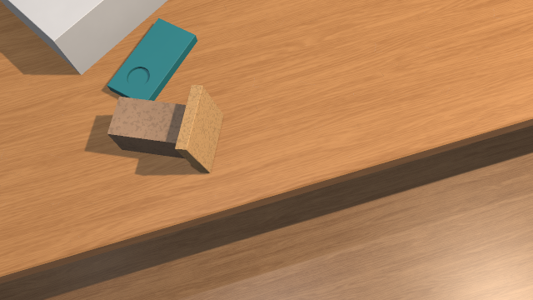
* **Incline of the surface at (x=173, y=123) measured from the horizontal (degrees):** 0
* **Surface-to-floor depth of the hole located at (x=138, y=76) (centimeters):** 0.4
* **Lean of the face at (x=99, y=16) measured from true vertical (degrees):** 0
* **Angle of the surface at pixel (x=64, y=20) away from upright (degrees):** 90
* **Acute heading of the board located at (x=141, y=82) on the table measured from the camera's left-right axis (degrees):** 60
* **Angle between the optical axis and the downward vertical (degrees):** 22
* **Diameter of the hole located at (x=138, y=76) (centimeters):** 2.9
